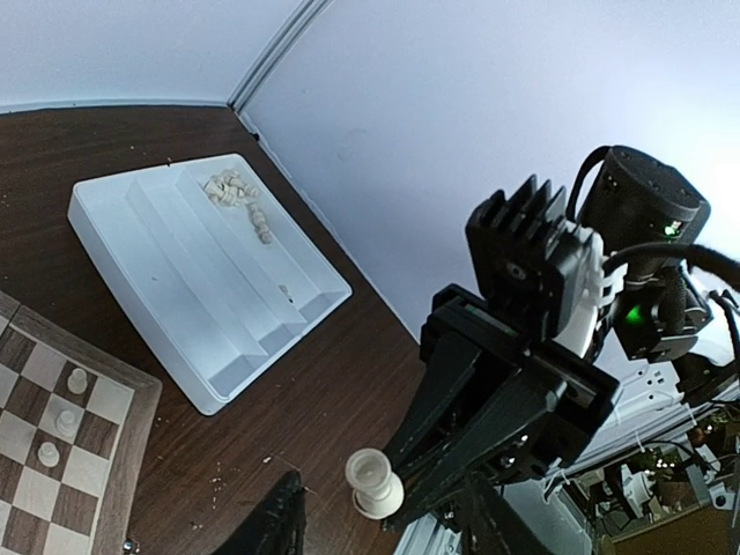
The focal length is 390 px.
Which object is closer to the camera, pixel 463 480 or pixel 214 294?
pixel 463 480

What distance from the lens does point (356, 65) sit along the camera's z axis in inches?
24.15

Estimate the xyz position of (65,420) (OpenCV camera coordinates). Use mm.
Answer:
(-231, 96, 210)

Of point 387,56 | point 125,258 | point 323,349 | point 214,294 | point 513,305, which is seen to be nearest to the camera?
point 513,305

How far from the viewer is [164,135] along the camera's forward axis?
0.49m

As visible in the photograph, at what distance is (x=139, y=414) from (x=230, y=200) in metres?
0.32

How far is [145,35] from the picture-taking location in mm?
404

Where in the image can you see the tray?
[152,290]

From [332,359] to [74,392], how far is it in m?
0.32

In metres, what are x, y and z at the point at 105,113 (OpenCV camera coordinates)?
(-0.391, -0.249, 0.420)

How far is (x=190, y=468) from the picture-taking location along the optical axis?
0.940 feet

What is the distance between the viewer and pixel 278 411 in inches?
15.43

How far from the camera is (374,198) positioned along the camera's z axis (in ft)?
2.22

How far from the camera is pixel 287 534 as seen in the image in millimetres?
74

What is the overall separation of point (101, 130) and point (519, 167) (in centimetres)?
61.5

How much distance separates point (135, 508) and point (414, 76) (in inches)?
26.79

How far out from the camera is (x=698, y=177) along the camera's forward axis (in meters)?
0.45

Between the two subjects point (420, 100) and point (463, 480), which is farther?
point (420, 100)
